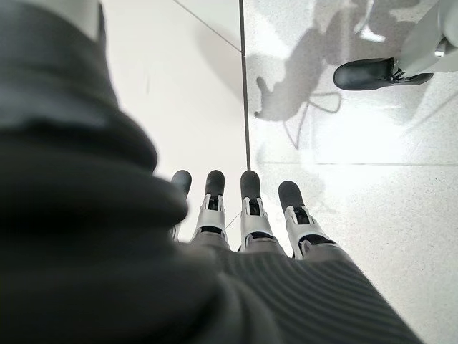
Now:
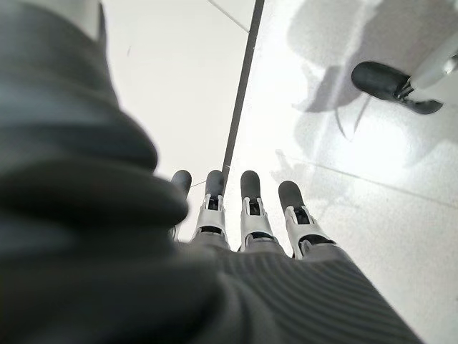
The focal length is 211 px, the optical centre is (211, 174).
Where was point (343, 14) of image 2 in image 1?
[315, 21]
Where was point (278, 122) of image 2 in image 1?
[282, 135]
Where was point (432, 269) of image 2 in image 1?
out of view
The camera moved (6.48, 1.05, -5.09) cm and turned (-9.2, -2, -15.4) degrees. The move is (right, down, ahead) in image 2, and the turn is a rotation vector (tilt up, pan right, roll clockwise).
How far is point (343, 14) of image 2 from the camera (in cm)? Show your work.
In image 1: (315, 21)
Lens distortion: small
With the camera's turn undone = (315, 21) rotated by (9.2, 2, 15.4) degrees = (387, 0)
Shift in x = 387 - 343 = 44 px
Pixels from centre = 387 - 211 = 176 px
Depth = (focal length * move right - pixels from centre * move ahead) / shift = (211 * 6.48 - 176 * (-5.09)) / 44 = (1367.28 - (-895.84)) / 44 = 2263.12 / 44 = 51.4 cm
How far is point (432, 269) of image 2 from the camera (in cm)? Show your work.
In image 1: out of view, so can't triangulate
Depth by eye: about 51.5 cm
